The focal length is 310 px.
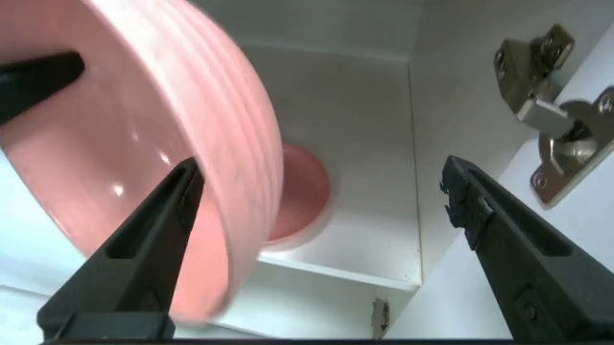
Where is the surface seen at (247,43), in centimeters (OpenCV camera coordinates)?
(-12.1, -26.1, 63.0)

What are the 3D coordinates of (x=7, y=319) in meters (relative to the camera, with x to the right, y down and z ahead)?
(-0.643, 0.319, 0.651)

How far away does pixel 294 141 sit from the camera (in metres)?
0.448

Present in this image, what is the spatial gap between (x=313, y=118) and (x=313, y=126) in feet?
0.058

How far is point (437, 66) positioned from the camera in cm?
38.6

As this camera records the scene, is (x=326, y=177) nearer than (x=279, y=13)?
Yes

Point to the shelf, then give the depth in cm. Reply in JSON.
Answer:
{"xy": [369, 230], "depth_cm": 35.2}

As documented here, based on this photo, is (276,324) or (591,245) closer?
(591,245)

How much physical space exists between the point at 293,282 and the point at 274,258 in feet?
0.909

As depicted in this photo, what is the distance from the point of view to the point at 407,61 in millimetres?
571

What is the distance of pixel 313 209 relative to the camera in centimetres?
35.2

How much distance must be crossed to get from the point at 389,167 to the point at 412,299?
0.165 meters

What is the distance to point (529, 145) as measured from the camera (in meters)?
0.158

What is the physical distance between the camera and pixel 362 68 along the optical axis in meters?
0.564

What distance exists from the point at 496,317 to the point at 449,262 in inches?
2.82

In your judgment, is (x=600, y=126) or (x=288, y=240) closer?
(x=600, y=126)

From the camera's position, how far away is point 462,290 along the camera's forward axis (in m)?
0.224

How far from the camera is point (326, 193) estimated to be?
0.364 m
